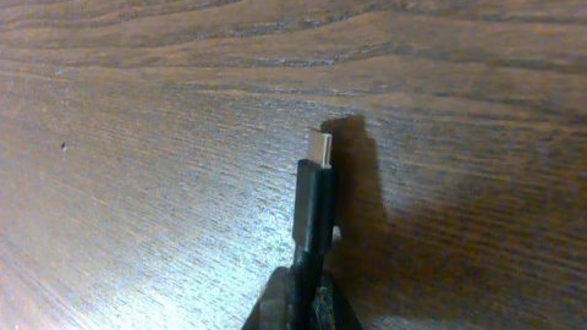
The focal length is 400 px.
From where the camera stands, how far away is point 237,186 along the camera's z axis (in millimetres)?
118

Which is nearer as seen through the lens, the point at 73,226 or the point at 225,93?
the point at 225,93

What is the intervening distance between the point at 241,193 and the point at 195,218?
0.029m

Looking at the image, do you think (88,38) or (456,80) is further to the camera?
(88,38)

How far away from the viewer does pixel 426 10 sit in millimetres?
69

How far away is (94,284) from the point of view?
8.64 inches

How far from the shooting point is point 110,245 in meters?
0.192

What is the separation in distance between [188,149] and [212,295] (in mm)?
52

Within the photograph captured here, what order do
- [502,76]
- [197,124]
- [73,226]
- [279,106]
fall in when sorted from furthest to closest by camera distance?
1. [73,226]
2. [197,124]
3. [279,106]
4. [502,76]

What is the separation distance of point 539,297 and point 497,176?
2.3cm

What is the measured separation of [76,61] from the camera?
171 mm

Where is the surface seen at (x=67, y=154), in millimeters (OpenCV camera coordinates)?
(-112, -5, 202)

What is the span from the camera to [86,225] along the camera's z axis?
0.207 metres

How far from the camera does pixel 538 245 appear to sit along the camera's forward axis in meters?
0.067

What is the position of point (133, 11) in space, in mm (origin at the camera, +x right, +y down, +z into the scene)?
(-53, -52, 132)

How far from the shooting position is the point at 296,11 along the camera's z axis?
89mm

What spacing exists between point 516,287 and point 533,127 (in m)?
0.030

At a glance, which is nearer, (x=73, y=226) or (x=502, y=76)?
(x=502, y=76)

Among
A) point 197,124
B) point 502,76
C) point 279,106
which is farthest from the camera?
point 197,124

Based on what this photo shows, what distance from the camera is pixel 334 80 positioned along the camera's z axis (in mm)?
86

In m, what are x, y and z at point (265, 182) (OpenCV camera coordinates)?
(-0.007, 0.005, 0.109)

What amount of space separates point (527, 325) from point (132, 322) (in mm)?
179

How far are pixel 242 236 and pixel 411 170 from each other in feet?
0.200
